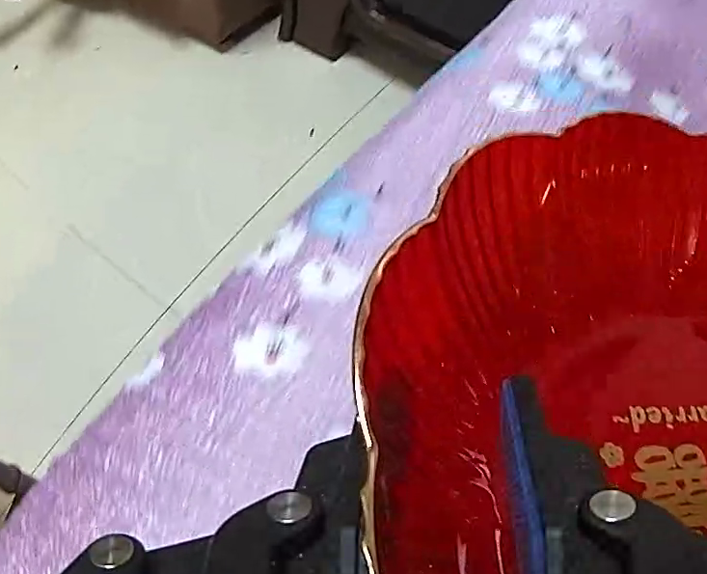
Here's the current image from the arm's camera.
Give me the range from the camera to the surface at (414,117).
Looks like 9.0 in.

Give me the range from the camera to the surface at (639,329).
Looks like 6.4 in.

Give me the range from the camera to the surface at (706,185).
Looks like 6.3 in.

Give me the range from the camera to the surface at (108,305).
Looks like 41.3 in.

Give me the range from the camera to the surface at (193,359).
Looks like 6.8 in.

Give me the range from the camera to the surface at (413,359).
Looks like 5.0 in.

